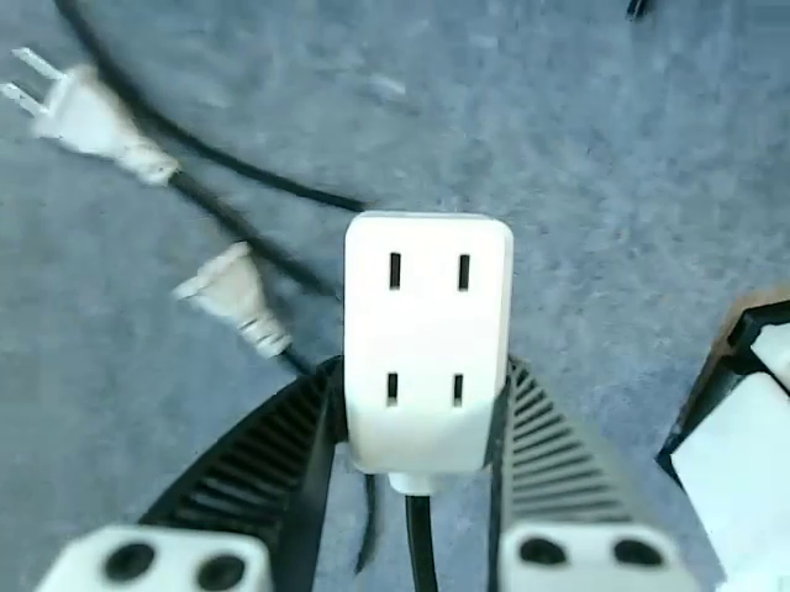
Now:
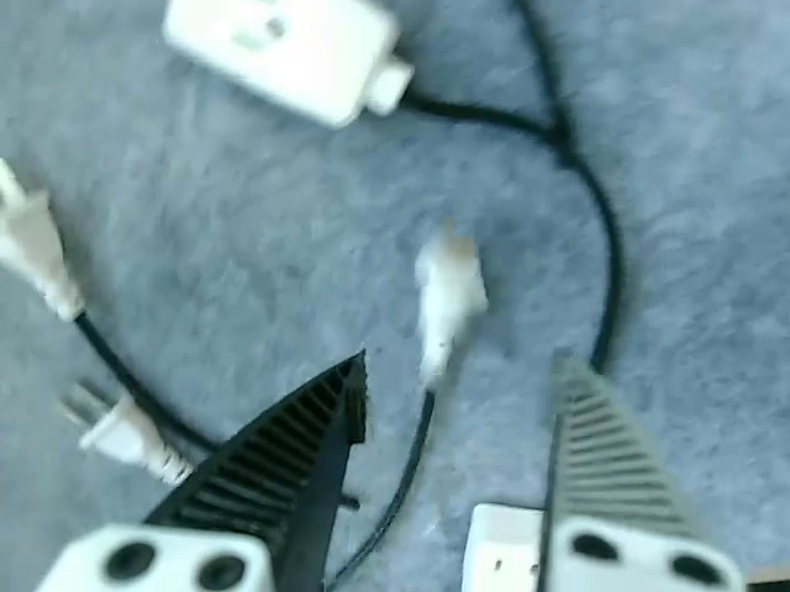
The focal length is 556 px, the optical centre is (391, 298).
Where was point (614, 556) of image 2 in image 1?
on the gripper
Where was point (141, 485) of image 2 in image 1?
[133, 193]
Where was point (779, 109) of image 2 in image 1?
out of view
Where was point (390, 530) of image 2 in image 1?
hidden
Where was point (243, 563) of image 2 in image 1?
on the gripper
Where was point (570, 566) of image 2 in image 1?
on the gripper
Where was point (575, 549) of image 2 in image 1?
on the gripper
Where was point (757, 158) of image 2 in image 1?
out of view
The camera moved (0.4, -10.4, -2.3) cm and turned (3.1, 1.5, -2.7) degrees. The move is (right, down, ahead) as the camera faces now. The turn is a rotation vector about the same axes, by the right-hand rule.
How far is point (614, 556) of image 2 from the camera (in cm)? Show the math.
Same point in image 1: it moves with the camera, so can't triangulate
Estimated depth ≈ 7.5 cm
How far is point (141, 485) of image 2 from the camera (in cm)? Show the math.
Same point in image 1: (133, 193)
Lens distortion: small
With the camera's turn undone = (133, 193) rotated by (-3.1, -1.5, 2.7) degrees = (122, 210)
Disparity in y = 210 − 485 = -275 px
Pixels from centre = 210 − 298 = -88 px
Depth = (focal length × move down − pixels from centre × move ahead) ÷ disparity = (556 × (-10.4) − (-88) × (-2.3)) ÷ (-275) = (-5782.4 − 202.4) ÷ (-275) = -5984.8 ÷ (-275) = 21.8 cm
